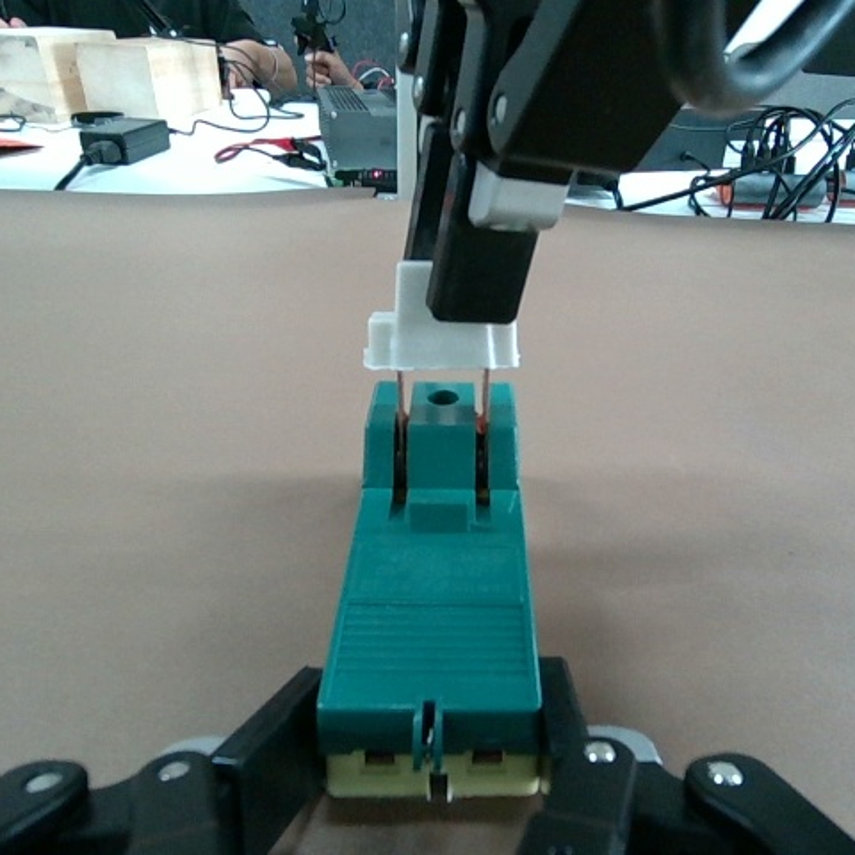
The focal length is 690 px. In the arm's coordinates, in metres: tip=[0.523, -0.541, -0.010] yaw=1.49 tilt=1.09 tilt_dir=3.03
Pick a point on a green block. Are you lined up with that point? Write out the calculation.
Green block: pixel (435, 608)
Spot straight below the gripper: (430, 696)
Error right in the picture ≈ 0.000 m
Error up in the picture ≈ -0.003 m
Picture right, in the arm's axes = (cos(yaw), sin(yaw)) = (cos(1.49), sin(1.49)) = (0.081, 0.997)
Picture up, in the arm's axes = (-sin(yaw), cos(yaw)) = (-0.997, 0.081)
Move = error right × picture right + error up × picture up = 0.000 × (0.081, 0.997) + (-0.003) × (-0.997, 0.081) = (0.003, 0.000) m
New position = tip + move = (0.523, -0.541) + (0.003, 0.000) = (0.526, -0.541) m
Distance to move = √(0.003² + 0.000²) = 0.003 m
Lined up (within 0.02 m)? 0.003 < 0.02, so yes
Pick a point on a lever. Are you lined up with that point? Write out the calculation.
Lever: pixel (442, 341)
Spot straight below the gripper: (430, 696)
Error right in the picture ≈ -0.001 m
Error up in the picture ≈ 0.047 m
Picture right, in the arm's axes = (cos(yaw), sin(yaw)) = (cos(1.49), sin(1.49)) = (0.081, 0.997)
Picture up, in the arm's axes = (-sin(yaw), cos(yaw)) = (-0.997, 0.081)
Move = error right × picture right + error up × picture up = -0.001 × (0.081, 0.997) + 0.047 × (-0.997, 0.081) = (-0.047, 0.003) m
New position = tip + move = (0.523, -0.541) + (-0.047, 0.003) = (0.476, -0.538) m
Distance to move = √((-0.047)² + 0.003²) = 0.047 m
Lined up (within 0.02 m)? 0.047 ≥ 0.02, so no
